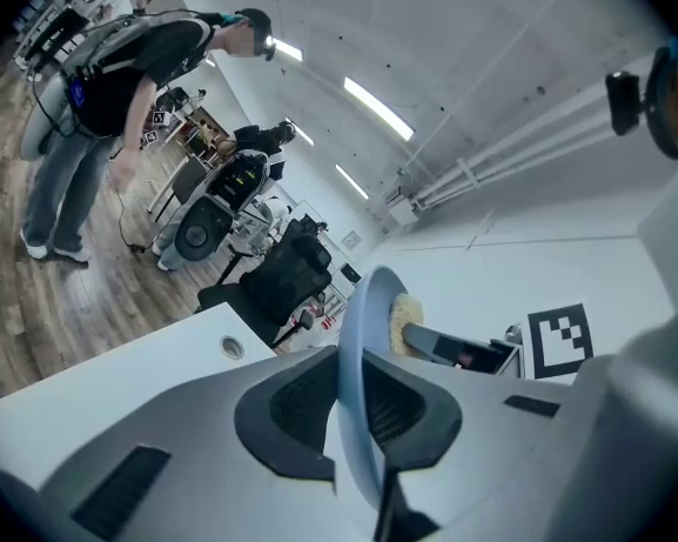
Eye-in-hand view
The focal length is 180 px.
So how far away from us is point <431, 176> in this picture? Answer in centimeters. 275.4 cm.
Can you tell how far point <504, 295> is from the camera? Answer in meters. 0.829 m from the camera.
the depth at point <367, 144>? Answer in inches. Estimated at 138.4 in.
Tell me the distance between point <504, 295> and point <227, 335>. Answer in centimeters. Estimated: 134.1 cm.
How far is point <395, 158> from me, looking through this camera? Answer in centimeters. Depth: 321.4 cm.
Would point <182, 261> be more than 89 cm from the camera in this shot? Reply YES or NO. YES
